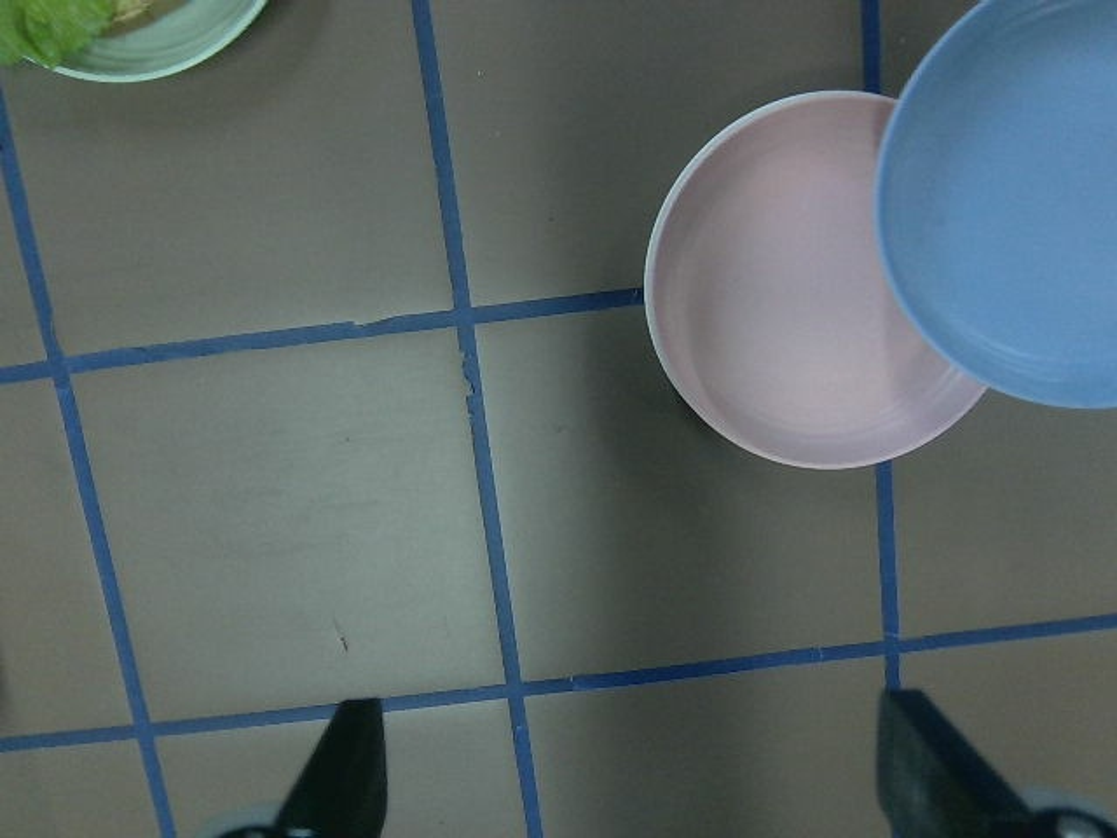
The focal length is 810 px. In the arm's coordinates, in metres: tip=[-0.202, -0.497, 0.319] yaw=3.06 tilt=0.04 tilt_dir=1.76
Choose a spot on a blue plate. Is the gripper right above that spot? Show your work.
Blue plate: at (1030, 194)
Where the gripper would land: (582, 436)
Error right in the picture ≈ 0.232 m
Error up in the picture ≈ 0.130 m
Picture right, in the arm's axes = (cos(yaw), sin(yaw)) = (cos(3.06), sin(3.06)) = (-0.997, 0.082)
Picture up, in the arm's axes = (-sin(yaw), cos(yaw)) = (-0.082, -0.997)
Move = error right × picture right + error up × picture up = 0.232 × (-0.997, 0.082) + 0.130 × (-0.082, -0.997) = (-0.242, -0.111) m
Target = tip + move = (-0.202, -0.497) + (-0.242, -0.111) = (-0.444, -0.608) m
Length of the move = √((-0.242)² + (-0.111)²) = 0.266 m
Lined up (within 0.02 m)? 0.266 ≥ 0.02, so no
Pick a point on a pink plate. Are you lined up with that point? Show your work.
Pink plate: at (786, 297)
Where the gripper would land: (582, 436)
Error right in the picture ≈ 0.120 m
Error up in the picture ≈ 0.080 m
Picture right, in the arm's axes = (cos(yaw), sin(yaw)) = (cos(3.06), sin(3.06)) = (-0.997, 0.082)
Picture up, in the arm's axes = (-sin(yaw), cos(yaw)) = (-0.082, -0.997)
Move = error right × picture right + error up × picture up = 0.120 × (-0.997, 0.082) + 0.080 × (-0.082, -0.997) = (-0.126, -0.070) m
Target = tip + move = (-0.202, -0.497) + (-0.126, -0.070) = (-0.328, -0.567) m
Length of the move = √((-0.126)² + (-0.070)²) = 0.144 m
Lined up (within 0.02 m)? 0.144 ≥ 0.02, so no
